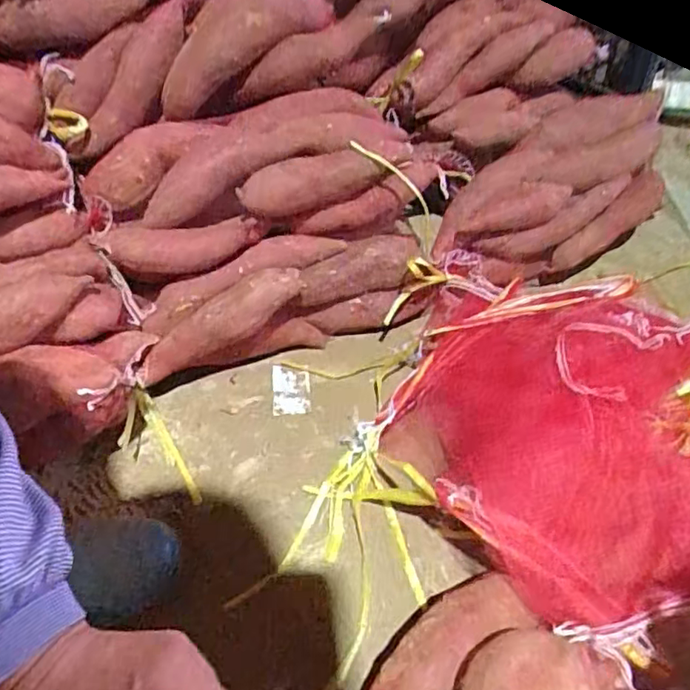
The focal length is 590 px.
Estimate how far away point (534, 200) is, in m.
0.627
